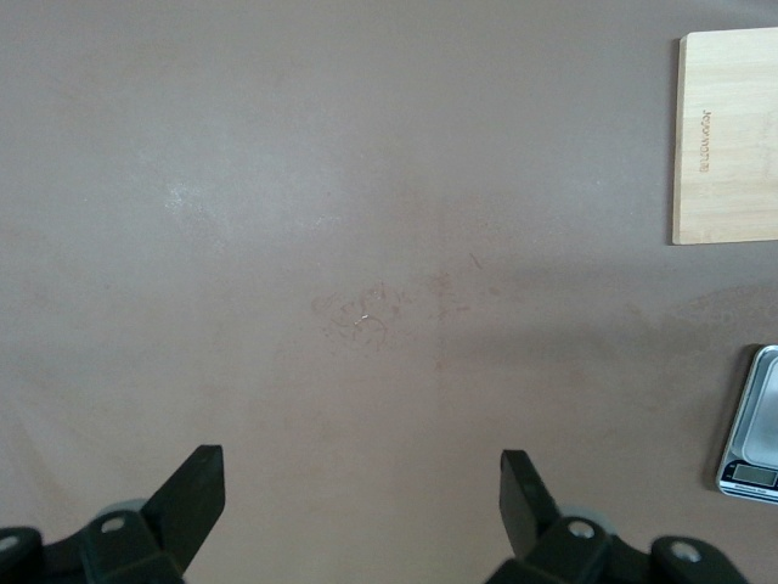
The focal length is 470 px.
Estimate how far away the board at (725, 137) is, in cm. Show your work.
True span ≈ 23.9 cm
Edges: (725, 31), (725, 241)
Span in the image = 241 - 31 = 210 px
Distance from the camera = focal length × true span / span in the image = 470 × 23.9 / 210 = 53.5 cm
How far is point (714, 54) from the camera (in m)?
0.536
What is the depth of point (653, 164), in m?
0.566
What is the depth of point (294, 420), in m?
0.619
